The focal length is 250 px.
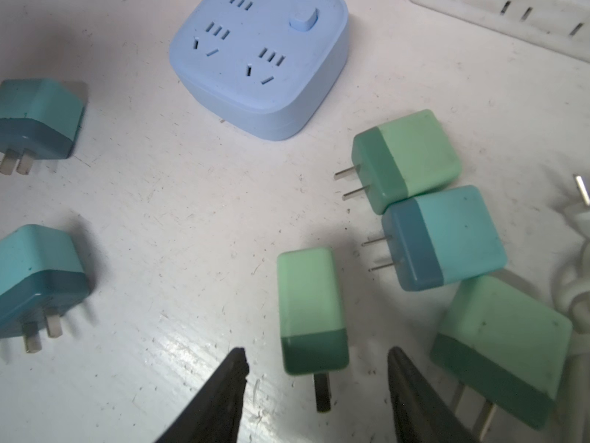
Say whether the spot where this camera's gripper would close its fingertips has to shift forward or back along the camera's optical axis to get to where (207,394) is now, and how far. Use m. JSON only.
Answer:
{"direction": "back", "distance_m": 0.021}

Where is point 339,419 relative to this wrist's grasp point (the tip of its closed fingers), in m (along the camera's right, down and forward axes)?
(0.015, 0.044, 0.029)

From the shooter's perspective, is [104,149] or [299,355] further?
[104,149]

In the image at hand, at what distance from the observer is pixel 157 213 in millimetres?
170

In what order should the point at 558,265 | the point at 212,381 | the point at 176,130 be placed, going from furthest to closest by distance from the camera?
1. the point at 176,130
2. the point at 558,265
3. the point at 212,381

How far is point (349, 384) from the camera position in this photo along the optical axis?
0.13m

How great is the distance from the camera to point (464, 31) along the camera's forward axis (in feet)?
0.54

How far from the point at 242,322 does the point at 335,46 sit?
161mm

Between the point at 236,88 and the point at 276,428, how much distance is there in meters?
0.17

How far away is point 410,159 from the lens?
12.2 cm

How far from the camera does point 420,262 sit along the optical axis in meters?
0.11

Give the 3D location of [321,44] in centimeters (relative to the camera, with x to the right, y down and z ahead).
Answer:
(1.6, -9.8, 14.5)

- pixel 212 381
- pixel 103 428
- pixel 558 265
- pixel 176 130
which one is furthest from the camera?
pixel 176 130

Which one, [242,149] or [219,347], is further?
[242,149]

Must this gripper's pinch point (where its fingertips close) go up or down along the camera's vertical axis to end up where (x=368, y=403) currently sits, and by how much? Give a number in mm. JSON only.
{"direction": "down", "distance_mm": 37}

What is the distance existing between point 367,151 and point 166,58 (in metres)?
0.18

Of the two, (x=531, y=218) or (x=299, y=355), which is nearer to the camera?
(x=299, y=355)

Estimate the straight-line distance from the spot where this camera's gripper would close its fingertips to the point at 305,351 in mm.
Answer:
5

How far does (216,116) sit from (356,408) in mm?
189

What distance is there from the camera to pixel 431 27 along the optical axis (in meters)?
0.17

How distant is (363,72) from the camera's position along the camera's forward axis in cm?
17.0

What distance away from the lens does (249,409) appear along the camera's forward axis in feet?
0.43

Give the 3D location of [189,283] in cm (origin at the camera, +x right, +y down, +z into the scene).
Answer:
(-6.1, 3.4, 15.4)

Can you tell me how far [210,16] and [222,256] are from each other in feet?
0.47

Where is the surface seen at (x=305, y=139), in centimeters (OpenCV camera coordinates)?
(0.8, -5.1, 16.5)

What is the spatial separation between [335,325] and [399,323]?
0.171 ft

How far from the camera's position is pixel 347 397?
0.13 m
